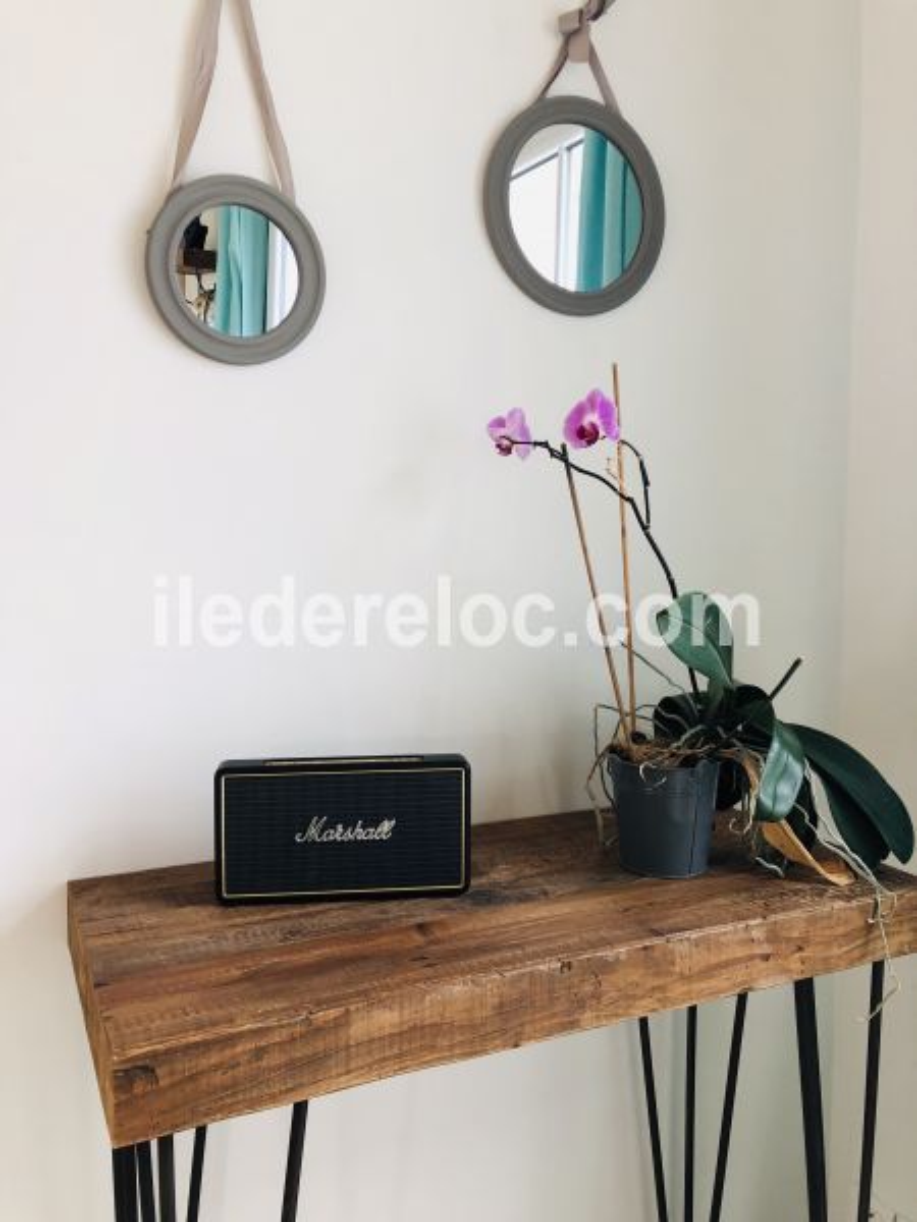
**Question:** What's the distance to the mirror glass near (575, 208) from the camera position?
**Answer:** About 1.69 metres.

**Question:** What's the depth of the mirror frame near (504, 218) in this frame?
**Answer:** About 1.64 metres.

**Question:** So how far away from us is the black speaker body near (343, 829) in this picture?
**Answer:** About 1.44 metres.

**Question:** How long would a straight line from the mirror glass near (575, 208) to the black speaker body near (343, 829) be?
**Answer:** About 0.75 metres.

